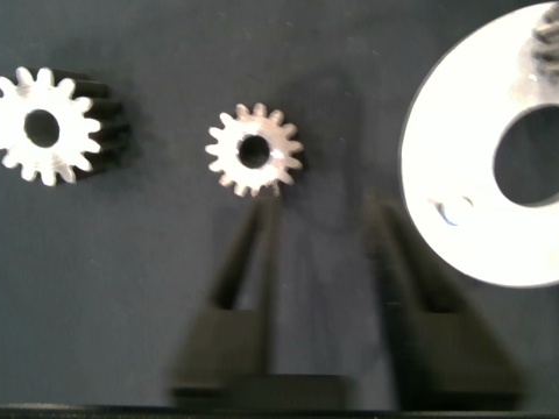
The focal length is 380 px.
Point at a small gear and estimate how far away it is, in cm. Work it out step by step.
Location: (254, 149)
Edges: (239, 104), (265, 185)
Size in the image = √((265 − 239)² + (185 − 104)²) = 85 px
Actual size ≈ 3.9 cm
Distance = focal length × actual size ÷ size in the image = 380 × 3.9 ÷ 85 = 17.4 cm
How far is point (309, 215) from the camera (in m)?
0.203
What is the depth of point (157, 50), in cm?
18.3
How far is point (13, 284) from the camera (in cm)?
21.5
